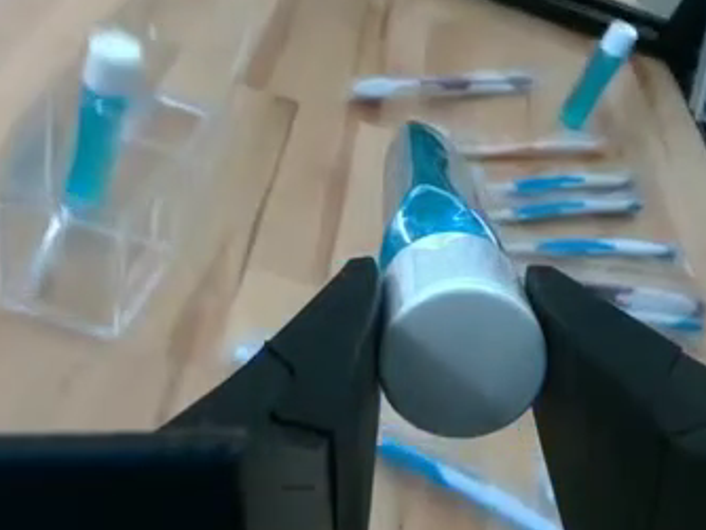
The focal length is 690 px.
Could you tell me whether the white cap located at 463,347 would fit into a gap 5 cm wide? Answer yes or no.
Yes

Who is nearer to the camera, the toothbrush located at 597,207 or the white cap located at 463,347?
The white cap

